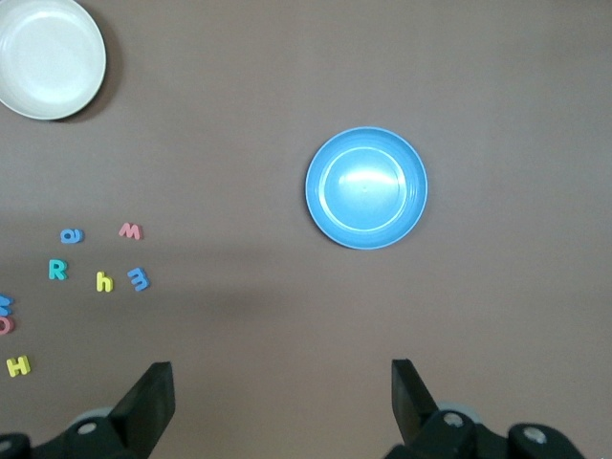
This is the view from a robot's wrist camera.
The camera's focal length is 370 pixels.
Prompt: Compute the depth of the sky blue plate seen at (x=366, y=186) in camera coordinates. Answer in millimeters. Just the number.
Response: 614

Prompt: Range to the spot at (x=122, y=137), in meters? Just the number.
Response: 0.614

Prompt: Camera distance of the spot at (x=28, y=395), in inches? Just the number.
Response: 25.7

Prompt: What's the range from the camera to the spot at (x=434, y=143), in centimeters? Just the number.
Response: 61.2

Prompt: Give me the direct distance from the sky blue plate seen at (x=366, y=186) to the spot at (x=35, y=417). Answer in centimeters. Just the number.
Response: 71.3

